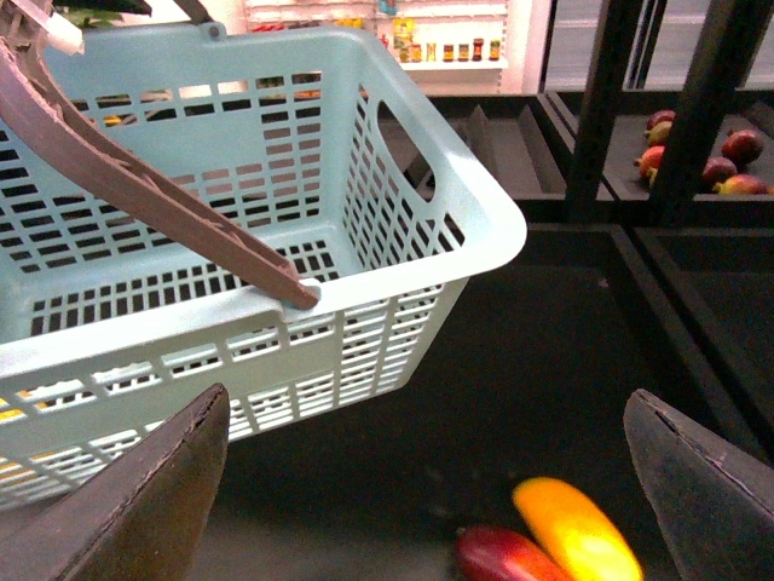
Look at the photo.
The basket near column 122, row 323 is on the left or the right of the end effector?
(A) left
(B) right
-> A
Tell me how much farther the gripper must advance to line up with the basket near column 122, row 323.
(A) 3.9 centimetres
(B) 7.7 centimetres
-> B
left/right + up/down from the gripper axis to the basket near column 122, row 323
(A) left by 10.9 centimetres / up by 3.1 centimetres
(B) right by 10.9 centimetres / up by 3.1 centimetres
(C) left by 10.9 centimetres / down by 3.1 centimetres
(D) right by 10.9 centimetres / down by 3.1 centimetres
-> C
